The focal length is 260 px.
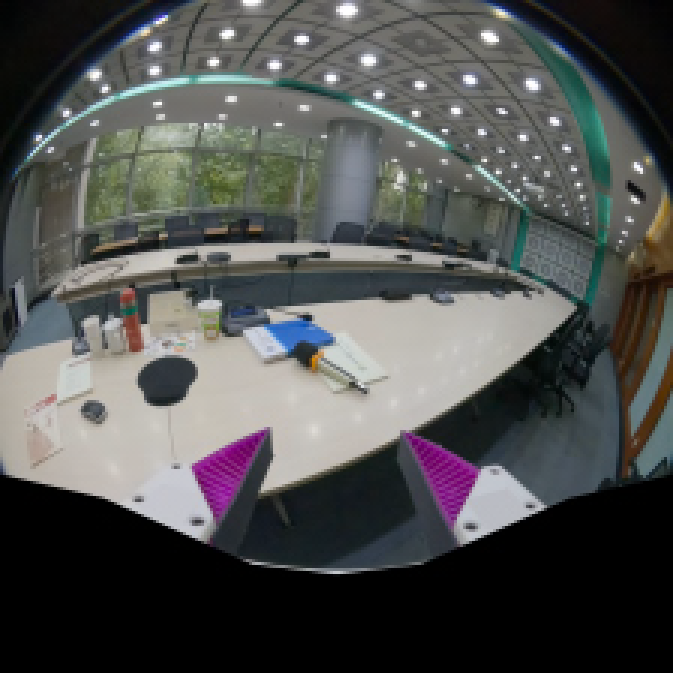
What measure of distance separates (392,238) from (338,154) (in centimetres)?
187.5

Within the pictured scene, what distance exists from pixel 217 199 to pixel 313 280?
12.460 ft

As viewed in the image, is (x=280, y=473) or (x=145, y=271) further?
(x=145, y=271)

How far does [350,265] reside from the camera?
8.267ft

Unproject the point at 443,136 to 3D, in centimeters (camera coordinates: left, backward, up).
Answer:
(-209.0, -369.6, 391.0)

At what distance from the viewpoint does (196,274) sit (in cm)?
181.7

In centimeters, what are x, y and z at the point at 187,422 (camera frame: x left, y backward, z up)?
(37.2, -55.4, -21.6)

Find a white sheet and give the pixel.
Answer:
[76, 377]

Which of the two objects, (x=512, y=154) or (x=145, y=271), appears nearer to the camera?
(x=145, y=271)

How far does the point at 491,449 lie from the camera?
4.929 feet

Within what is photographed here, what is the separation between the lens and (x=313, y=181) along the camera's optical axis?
18.739 feet

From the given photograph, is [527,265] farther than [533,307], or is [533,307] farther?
[527,265]

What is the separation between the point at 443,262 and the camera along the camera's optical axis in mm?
3290

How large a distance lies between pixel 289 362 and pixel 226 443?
0.384 m

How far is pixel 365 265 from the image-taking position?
2.600 metres

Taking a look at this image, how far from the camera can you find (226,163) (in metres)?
4.353

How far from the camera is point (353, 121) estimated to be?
3478 millimetres

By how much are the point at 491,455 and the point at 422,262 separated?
238.9 cm

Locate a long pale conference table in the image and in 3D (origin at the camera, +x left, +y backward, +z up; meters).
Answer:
[422,356], at (-0.347, -1.031, -0.083)
